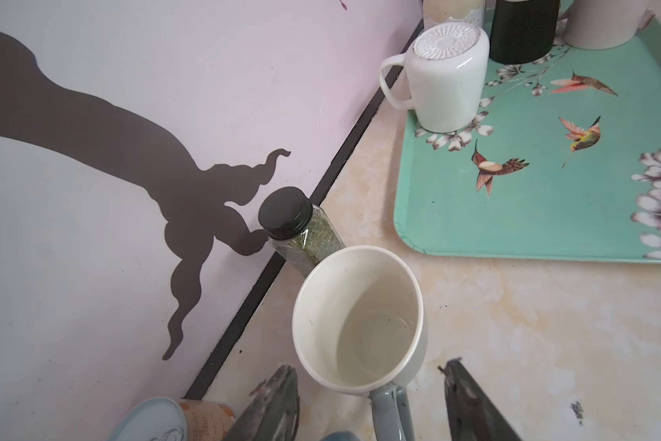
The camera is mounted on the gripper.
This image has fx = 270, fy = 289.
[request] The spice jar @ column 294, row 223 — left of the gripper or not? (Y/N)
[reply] Y
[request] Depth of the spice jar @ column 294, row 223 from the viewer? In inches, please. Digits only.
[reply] 8.2
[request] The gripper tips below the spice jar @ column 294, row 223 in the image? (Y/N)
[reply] Y
